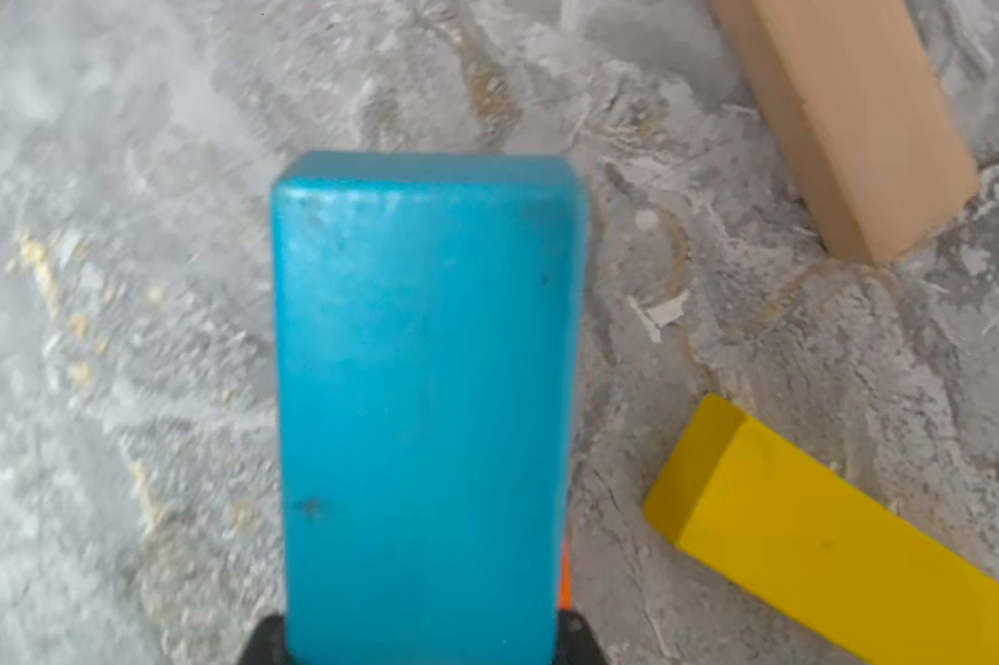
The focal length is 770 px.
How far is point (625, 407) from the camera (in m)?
0.171
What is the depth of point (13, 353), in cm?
14.4
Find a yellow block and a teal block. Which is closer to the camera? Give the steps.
Yellow block: at (747, 502), depth: about 16.3 cm
Teal block: at (426, 249), depth: about 7.0 cm
Compare the depths: 7.0 < 16.3
Closer to the camera: teal block
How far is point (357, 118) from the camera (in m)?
0.153
